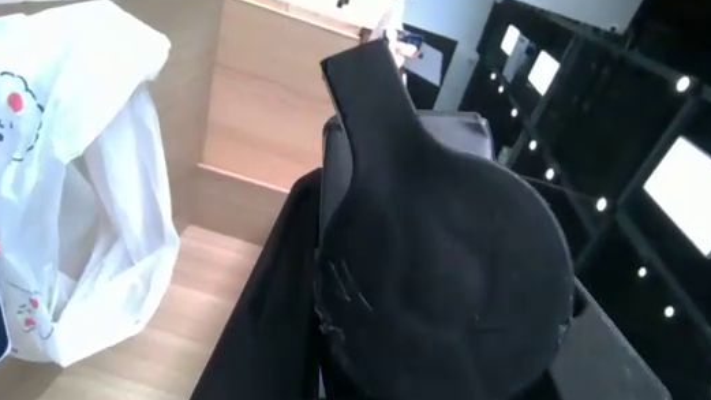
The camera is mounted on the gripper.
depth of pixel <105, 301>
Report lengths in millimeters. 505 mm
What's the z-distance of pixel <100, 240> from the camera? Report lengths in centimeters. 52.7 cm
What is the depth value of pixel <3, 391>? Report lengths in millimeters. 479 mm
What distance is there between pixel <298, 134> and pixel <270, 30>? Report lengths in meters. 0.187 m
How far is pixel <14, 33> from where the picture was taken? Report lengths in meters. 0.319 m
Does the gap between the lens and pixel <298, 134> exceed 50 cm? Yes
